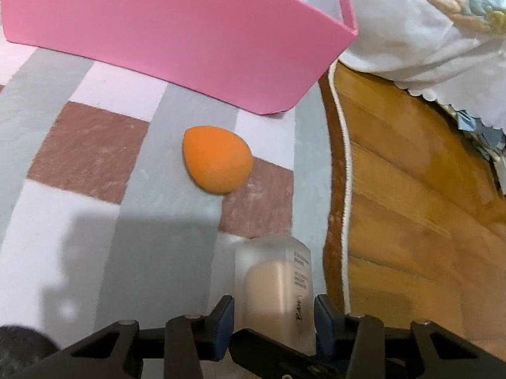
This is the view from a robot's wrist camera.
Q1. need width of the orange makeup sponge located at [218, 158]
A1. The true width of the orange makeup sponge located at [218, 158] is 4.5 cm.

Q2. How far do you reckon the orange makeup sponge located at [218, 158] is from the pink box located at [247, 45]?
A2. The orange makeup sponge located at [218, 158] and the pink box located at [247, 45] are 8.6 cm apart.

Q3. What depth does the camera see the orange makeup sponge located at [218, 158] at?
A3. The camera sees the orange makeup sponge located at [218, 158] at a depth of 17.5 cm.

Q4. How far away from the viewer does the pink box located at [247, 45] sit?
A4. The estimated depth of the pink box located at [247, 45] from the camera is 17.9 cm.

